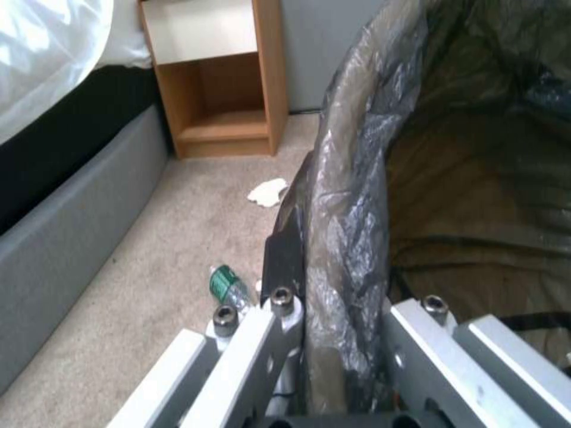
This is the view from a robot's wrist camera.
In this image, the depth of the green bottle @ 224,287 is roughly 59.6 centimetres.
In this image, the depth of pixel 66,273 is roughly 65.1 centimetres.
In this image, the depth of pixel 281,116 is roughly 117.8 centimetres.
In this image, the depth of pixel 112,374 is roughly 54.0 centimetres.
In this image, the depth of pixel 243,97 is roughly 131.9 centimetres.
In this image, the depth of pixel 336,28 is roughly 114.0 centimetres.
